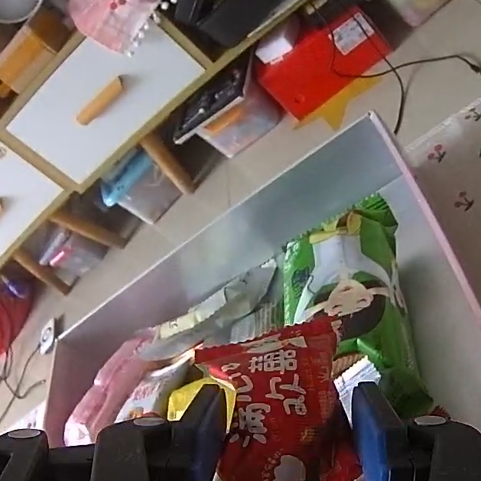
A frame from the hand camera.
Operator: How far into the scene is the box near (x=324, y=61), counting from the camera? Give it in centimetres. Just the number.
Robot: 96.9
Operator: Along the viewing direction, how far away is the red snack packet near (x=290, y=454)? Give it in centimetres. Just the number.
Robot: 12.2
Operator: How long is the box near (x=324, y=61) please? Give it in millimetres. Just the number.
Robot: 222
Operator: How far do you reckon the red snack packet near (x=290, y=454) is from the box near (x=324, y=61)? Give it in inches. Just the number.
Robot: 36.8
